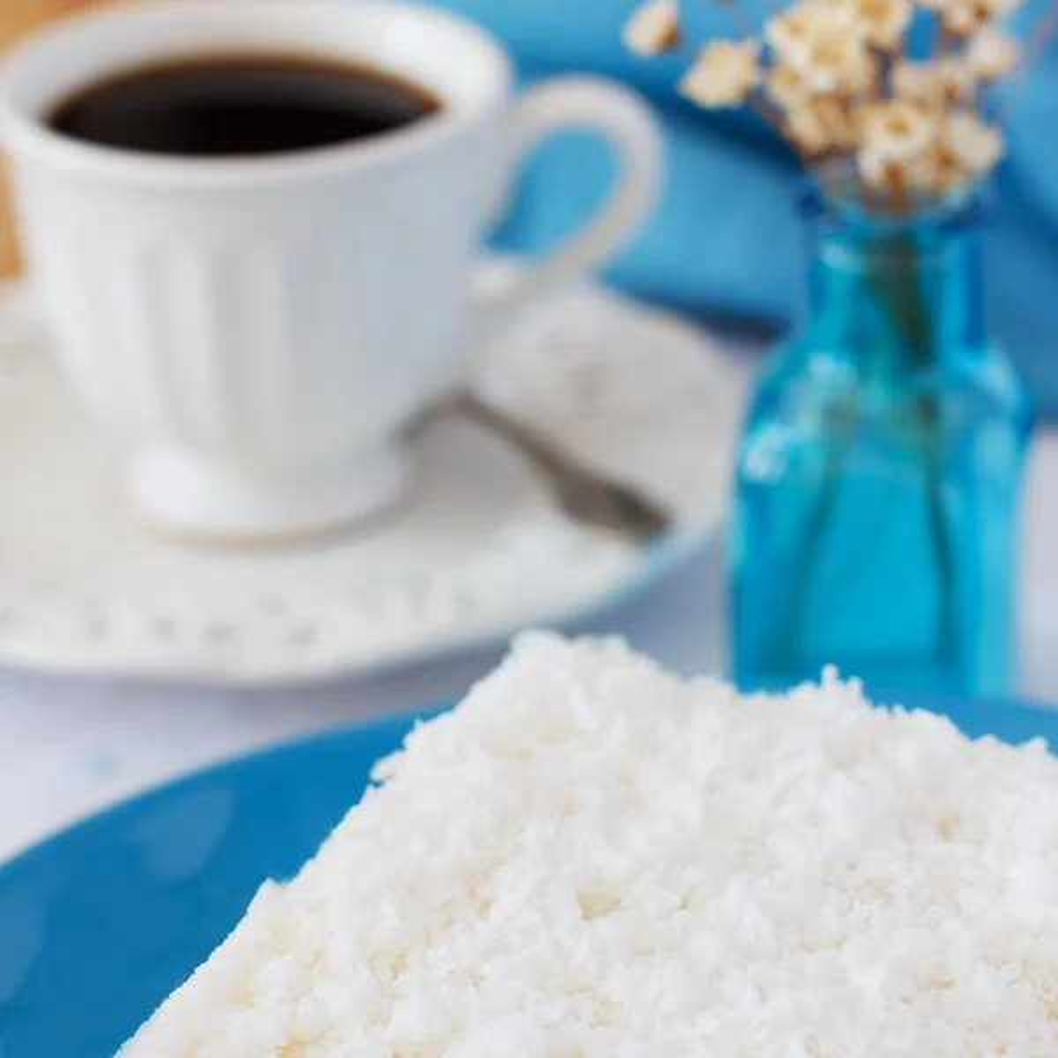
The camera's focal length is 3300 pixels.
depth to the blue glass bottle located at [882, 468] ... 22.8 in
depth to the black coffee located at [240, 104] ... 25.4 in
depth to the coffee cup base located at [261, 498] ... 25.3 in
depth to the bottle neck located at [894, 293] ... 22.3 in
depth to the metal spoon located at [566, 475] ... 25.7 in
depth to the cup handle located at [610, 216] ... 26.2 in
